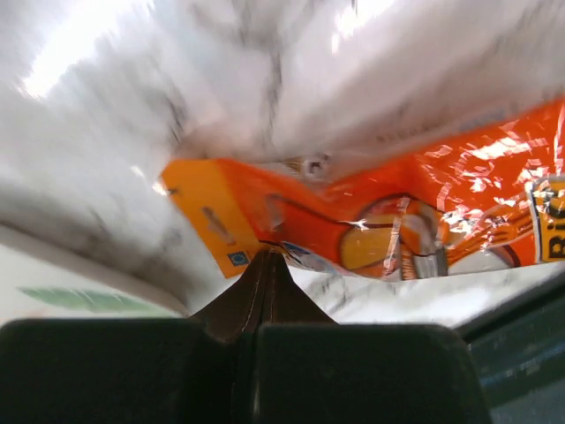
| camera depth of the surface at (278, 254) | 5.4 inches. |
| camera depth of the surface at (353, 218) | 4.8 inches. |
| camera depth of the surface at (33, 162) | 4.6 inches. |
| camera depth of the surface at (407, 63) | 4.6 inches. |
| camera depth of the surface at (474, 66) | 4.8 inches. |
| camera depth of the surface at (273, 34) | 4.1 inches. |
